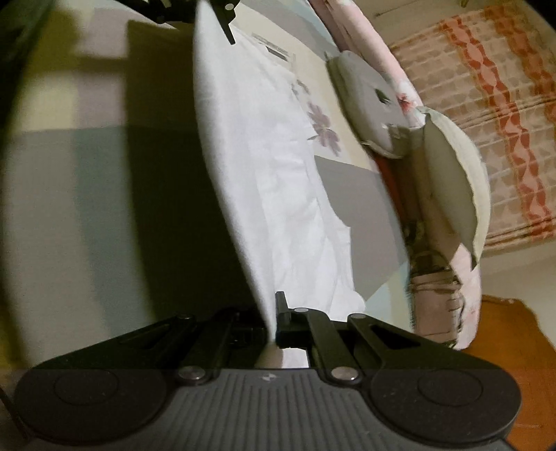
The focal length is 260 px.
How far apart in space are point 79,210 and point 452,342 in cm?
79.3

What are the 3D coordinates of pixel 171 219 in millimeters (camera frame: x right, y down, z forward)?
(-66, -13, 165)

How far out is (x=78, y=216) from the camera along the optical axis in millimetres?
118

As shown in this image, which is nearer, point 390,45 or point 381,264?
point 381,264

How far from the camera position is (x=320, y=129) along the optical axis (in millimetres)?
411

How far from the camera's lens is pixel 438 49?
159.8 cm

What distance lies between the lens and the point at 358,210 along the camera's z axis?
43.5cm

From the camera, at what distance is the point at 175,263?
0.523 ft

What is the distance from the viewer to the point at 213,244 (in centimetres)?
18.5

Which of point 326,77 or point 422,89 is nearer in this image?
point 326,77

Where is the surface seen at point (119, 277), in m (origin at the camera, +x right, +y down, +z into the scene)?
(-0.086, 0.023, 0.129)

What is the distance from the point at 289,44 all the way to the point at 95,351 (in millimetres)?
573

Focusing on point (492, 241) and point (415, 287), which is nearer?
point (415, 287)

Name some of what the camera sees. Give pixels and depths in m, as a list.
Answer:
- sheet (70, 173): 0.117 m

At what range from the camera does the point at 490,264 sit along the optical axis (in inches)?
69.23

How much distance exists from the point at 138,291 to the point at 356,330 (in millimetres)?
120

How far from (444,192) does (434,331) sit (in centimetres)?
37.6

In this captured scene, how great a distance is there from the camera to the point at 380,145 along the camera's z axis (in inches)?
21.91
